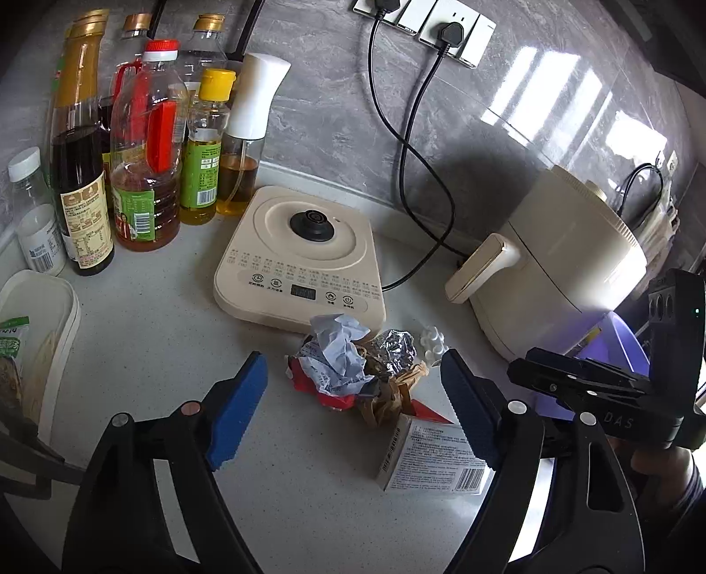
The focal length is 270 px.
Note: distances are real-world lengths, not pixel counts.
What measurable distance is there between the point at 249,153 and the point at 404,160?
0.213 meters

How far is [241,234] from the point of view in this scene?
27.3 cm

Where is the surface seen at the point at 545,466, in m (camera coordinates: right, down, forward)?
(0.255, 0.243, 0.227)

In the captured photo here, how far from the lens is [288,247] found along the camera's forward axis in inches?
11.37

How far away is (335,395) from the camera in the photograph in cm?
17.4

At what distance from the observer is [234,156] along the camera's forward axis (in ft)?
0.911

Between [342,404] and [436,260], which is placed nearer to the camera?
[342,404]

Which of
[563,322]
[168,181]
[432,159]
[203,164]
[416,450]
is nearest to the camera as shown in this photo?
[416,450]

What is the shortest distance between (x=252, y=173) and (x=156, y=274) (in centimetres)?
17.5

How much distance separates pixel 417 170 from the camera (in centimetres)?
37.8

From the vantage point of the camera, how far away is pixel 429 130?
0.332 m

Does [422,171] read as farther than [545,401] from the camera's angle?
Yes

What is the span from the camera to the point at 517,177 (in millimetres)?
377

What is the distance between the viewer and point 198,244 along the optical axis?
10.79 inches

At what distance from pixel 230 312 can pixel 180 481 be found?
0.186 meters

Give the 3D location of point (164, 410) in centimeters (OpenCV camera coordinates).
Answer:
(-14.0, 9.5, 15.0)

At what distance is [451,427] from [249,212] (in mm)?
307

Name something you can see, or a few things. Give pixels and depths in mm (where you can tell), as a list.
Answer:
- purple bin (618, 353)
- white carton (435, 457): 172 mm
- white container (40, 336)
- foil ball (395, 349): 236 mm
